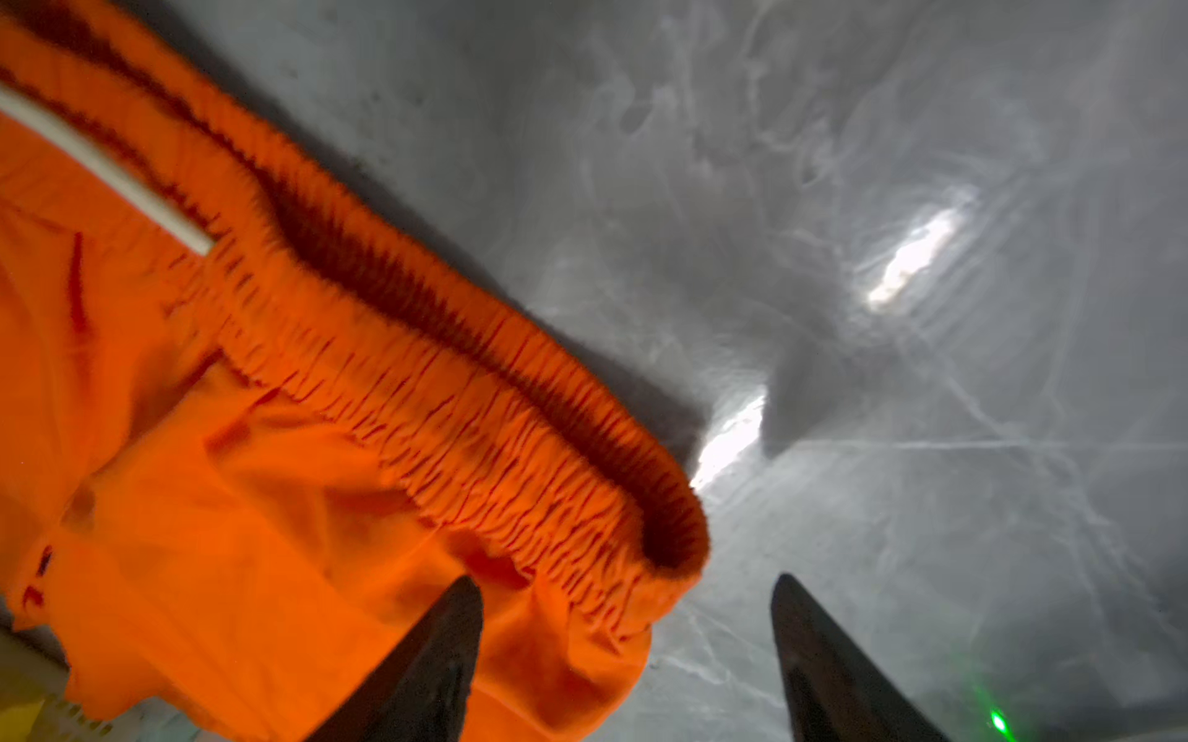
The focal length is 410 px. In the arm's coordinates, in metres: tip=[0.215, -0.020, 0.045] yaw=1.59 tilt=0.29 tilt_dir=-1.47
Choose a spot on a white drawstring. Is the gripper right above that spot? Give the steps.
White drawstring: pixel (195, 243)
Going straight down, the gripper lands at: (625, 565)
Offset right in the image ≈ -0.112 m
Offset up in the image ≈ 0.064 m
Image right, in the arm's axes = (cos(yaw), sin(yaw)) = (cos(1.59), sin(1.59)) = (-0.019, 1.000)
Image up, in the arm's axes = (-sin(yaw), cos(yaw)) = (-1.000, -0.019)
Move = offset right * image right + offset up * image up = -0.112 * (-0.019, 1.000) + 0.064 * (-1.000, -0.019) = (-0.062, -0.113) m
New position = tip + move = (0.215, -0.020) + (-0.062, -0.113) = (0.153, -0.133) m
Distance to move = sqrt((-0.062)^2 + (-0.113)^2) = 0.129 m
Lined up (within 0.02 m)? 0.129 >= 0.02, so no
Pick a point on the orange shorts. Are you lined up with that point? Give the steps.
Orange shorts: pixel (294, 434)
Going straight down, the gripper lands at: (625, 565)
Offset right in the image ≈ -0.104 m
Offset up in the image ≈ 0.011 m
Image right, in the arm's axes = (cos(yaw), sin(yaw)) = (cos(1.59), sin(1.59)) = (-0.019, 1.000)
Image up, in the arm's axes = (-sin(yaw), cos(yaw)) = (-1.000, -0.019)
Move = offset right * image right + offset up * image up = -0.104 * (-0.019, 1.000) + 0.011 * (-1.000, -0.019) = (-0.009, -0.104) m
New position = tip + move = (0.215, -0.020) + (-0.009, -0.104) = (0.206, -0.124) m
Distance to move = sqrt((-0.009)^2 + (-0.104)^2) = 0.104 m
Lined up (within 0.02 m)? 0.104 >= 0.02, so no
